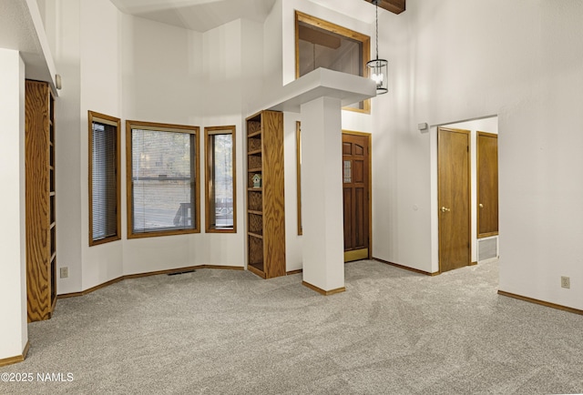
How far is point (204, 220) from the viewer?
512 centimetres

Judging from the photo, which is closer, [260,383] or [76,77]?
[260,383]

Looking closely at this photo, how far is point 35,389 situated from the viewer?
2.17 m

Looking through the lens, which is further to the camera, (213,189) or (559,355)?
(213,189)

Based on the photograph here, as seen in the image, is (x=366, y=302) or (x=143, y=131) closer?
(x=366, y=302)

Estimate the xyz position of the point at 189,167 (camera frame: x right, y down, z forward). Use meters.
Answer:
(-1.58, -0.47, 5.12)

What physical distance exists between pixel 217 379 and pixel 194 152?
11.8ft

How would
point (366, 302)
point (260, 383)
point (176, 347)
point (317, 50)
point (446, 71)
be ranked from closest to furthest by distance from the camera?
1. point (260, 383)
2. point (176, 347)
3. point (366, 302)
4. point (446, 71)
5. point (317, 50)

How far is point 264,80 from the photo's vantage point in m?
4.89

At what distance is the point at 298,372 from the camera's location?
2.32 meters

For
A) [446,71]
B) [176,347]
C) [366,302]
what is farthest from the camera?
[446,71]

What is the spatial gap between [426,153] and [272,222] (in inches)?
93.4

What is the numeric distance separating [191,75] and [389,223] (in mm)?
3828

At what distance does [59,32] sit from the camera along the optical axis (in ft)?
12.6

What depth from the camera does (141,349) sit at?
8.73 feet

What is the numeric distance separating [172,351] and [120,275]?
2394mm

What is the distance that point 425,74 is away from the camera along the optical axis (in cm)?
464

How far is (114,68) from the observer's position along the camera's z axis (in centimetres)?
438

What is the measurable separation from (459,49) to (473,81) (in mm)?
499

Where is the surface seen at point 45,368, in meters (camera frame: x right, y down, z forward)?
(-1.79, 1.24, 2.41)

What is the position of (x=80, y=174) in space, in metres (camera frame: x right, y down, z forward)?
(-2.52, -0.28, 3.98)

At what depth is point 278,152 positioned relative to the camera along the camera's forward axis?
4.64m

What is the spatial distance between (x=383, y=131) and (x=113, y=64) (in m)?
4.01
